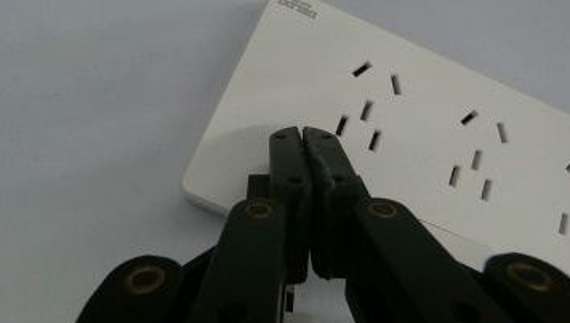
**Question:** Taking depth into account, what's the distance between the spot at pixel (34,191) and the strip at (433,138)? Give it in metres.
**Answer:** 0.146

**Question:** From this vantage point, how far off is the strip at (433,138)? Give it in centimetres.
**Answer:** 12.5

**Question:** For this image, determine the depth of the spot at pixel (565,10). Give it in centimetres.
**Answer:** 17.6

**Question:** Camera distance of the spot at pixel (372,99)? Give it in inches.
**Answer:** 4.9

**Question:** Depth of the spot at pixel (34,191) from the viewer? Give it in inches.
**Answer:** 4.9

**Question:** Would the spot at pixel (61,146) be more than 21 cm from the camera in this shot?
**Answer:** no

